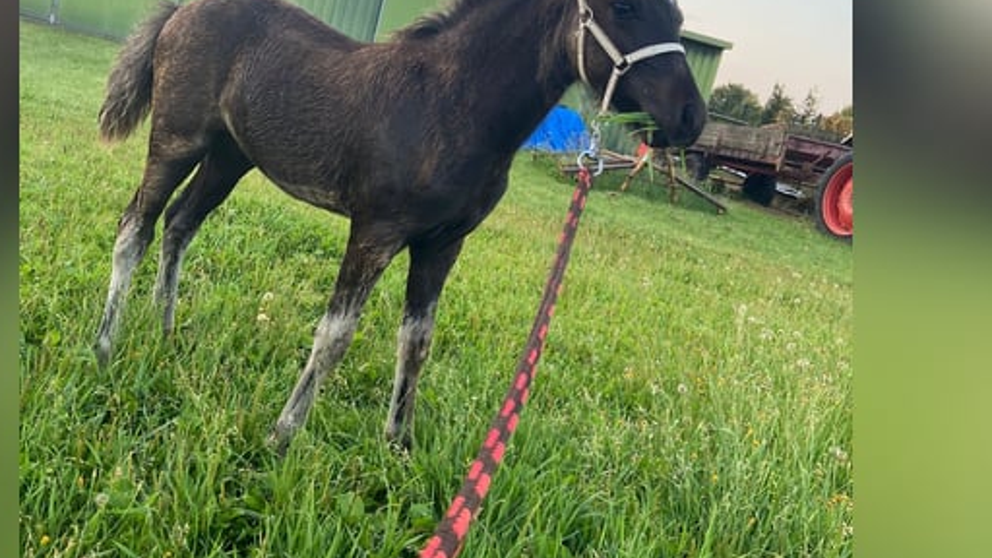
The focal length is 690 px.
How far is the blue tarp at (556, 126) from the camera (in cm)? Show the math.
Edges: (528, 138), (586, 138)
Real size ≈ 32.1 cm
Size in pixels = 586 − 528 = 58 px
Depth = focal length × real size ÷ size in pixels = 690 × 32.1 ÷ 58 = 381.9 cm
